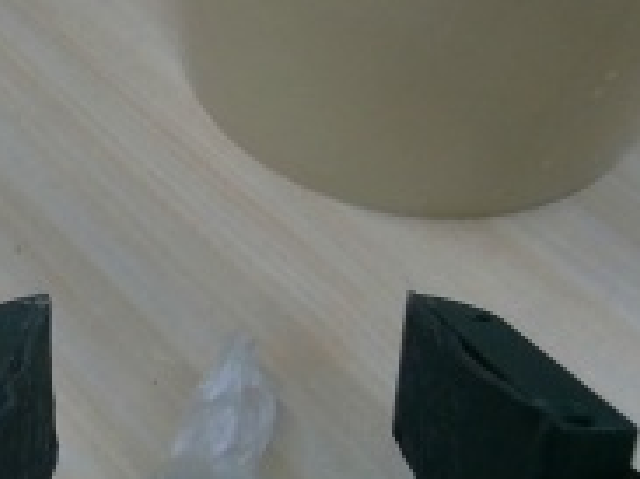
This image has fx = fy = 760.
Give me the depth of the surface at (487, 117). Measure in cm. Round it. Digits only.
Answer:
17
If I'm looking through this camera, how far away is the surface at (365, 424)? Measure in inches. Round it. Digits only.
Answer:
6
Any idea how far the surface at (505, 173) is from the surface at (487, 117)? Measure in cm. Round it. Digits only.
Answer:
2
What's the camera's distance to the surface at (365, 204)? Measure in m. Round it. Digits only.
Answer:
0.20
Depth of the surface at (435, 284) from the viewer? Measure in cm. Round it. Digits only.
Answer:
19
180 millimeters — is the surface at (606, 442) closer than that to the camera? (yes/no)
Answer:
Yes
